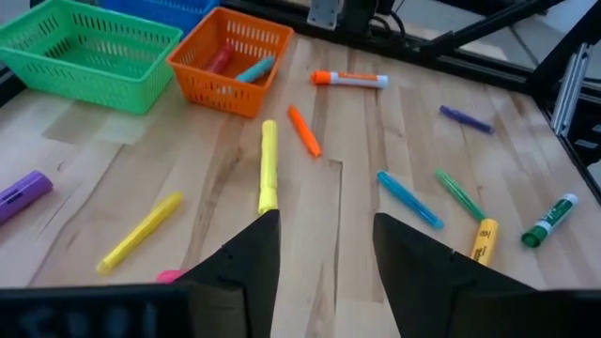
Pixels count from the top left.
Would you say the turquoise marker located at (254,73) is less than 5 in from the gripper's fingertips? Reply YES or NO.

NO

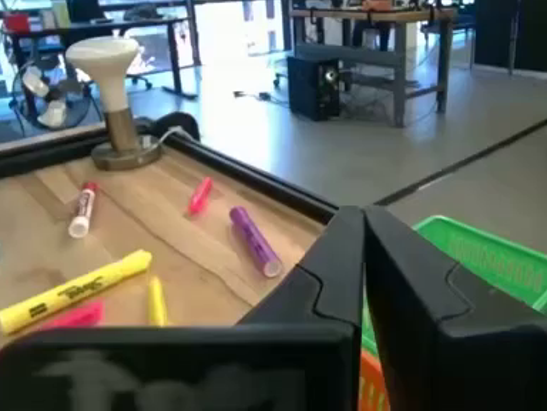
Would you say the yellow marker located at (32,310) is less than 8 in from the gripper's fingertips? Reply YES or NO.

NO

